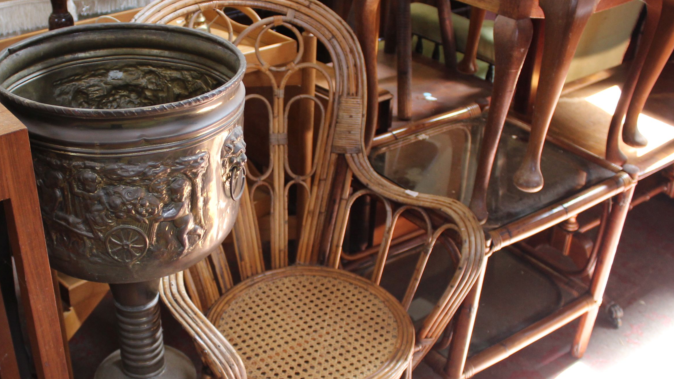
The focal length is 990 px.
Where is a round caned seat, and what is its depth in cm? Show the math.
Position in the image: (315, 336)
Edges: (209, 316), (411, 350)
Span in the image = √((411 − 209)² + (350 − 316)²) = 205 px
Physical span ≈ 39.8 cm
Distance from the camera = focal length × physical span ÷ span in the image = 990 × 39.8 ÷ 205 = 192.2 cm
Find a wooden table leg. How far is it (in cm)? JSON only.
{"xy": [1, 348], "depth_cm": 189.0}
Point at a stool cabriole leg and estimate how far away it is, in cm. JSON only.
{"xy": [555, 57], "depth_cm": 184.8}
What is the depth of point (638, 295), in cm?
264.1
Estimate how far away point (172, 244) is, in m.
1.566
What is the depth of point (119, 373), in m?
1.877
